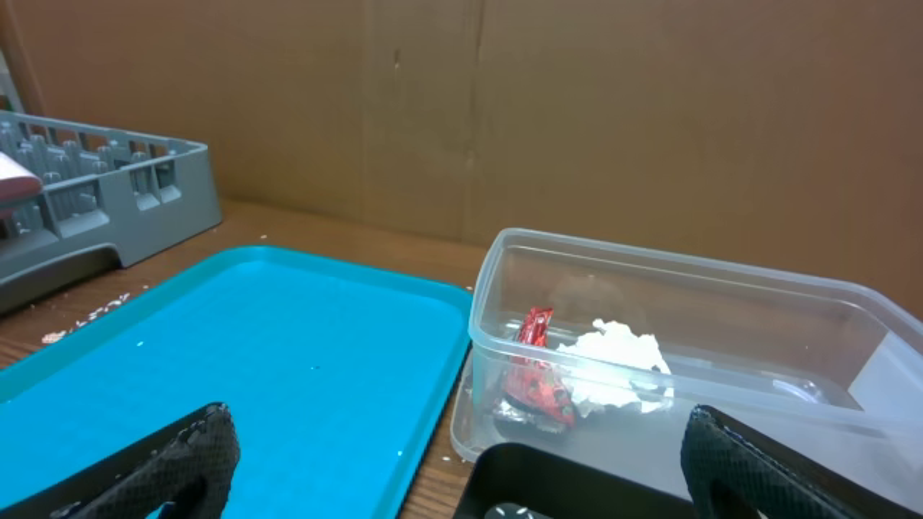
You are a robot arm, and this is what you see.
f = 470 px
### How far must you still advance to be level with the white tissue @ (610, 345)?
Roughly 24.6 cm.

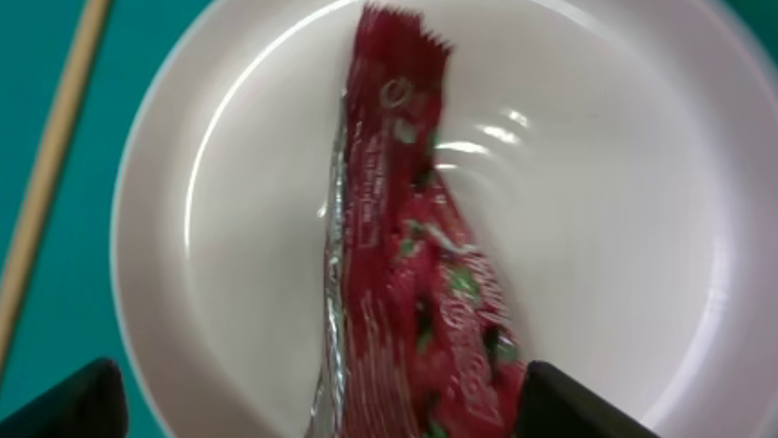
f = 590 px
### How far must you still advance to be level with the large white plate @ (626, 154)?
Roughly 7.8 cm.

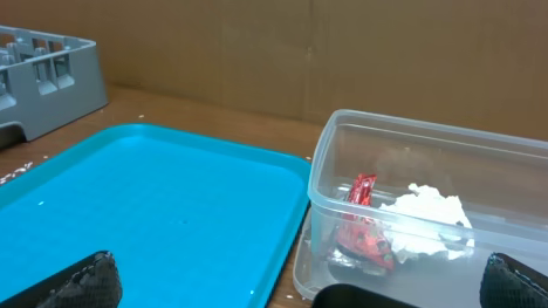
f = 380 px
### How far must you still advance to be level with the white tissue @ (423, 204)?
Roughly 24.6 cm.

